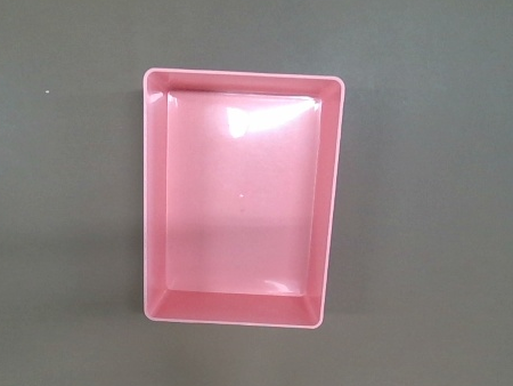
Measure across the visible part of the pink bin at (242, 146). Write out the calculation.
True span ≈ 24.6 cm
Opposite edges: (145, 193), (333, 202)
Span in the image = √((333 − 145)² + (202 − 193)²) = 188 px
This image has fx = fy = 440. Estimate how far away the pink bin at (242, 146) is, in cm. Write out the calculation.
Distance from the camera = focal length × true span ÷ span in the image = 440 × 24.6 ÷ 188 = 57.6 cm
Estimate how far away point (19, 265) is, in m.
0.69
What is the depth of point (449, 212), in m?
0.65
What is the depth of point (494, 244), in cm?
66.3
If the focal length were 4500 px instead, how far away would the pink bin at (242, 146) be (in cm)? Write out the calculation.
Distance from the camera = focal length × true span ÷ span in the image = 4500 × 24.6 ÷ 188 = 588.8 cm
